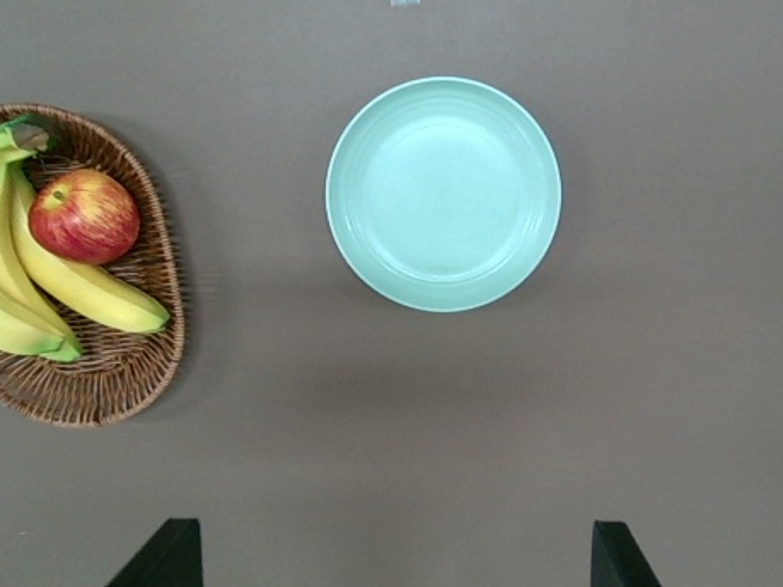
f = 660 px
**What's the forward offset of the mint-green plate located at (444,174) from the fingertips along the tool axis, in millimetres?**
419 mm or so.

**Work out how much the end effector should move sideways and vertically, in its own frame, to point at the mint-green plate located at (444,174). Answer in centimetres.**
It's 1.3 cm to the right and 12.1 cm up.

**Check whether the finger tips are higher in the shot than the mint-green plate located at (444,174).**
No.

